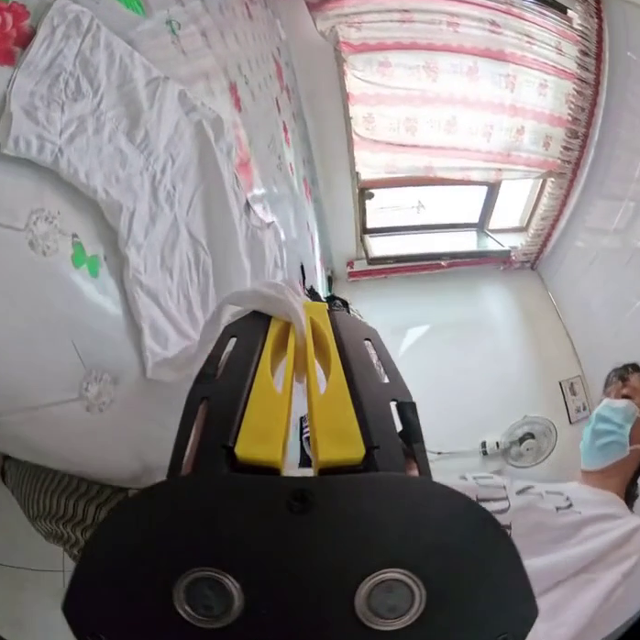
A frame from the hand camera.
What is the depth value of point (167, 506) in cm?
4.3
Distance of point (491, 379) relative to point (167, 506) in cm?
340.5
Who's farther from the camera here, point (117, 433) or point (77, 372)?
point (117, 433)
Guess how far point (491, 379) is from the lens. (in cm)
266.8
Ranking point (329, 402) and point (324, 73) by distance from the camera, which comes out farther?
point (324, 73)
